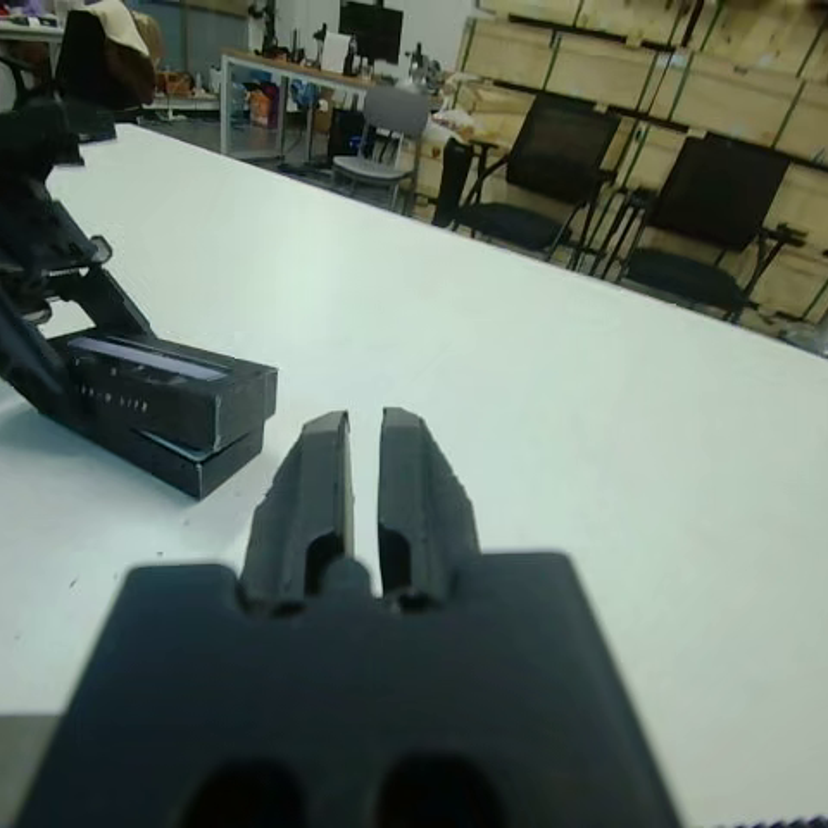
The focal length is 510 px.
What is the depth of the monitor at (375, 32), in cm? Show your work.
Physical size ≈ 44.9 cm
Edges: (340, 25), (401, 38)
Apparent size = √((401 − 340)² + (38 − 25)²) = 62 px
Distance = focal length × physical size / apparent size = 510 × 44.9 / 62 = 369.3 cm
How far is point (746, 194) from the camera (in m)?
2.071
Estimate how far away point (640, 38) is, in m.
2.273
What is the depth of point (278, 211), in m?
0.624
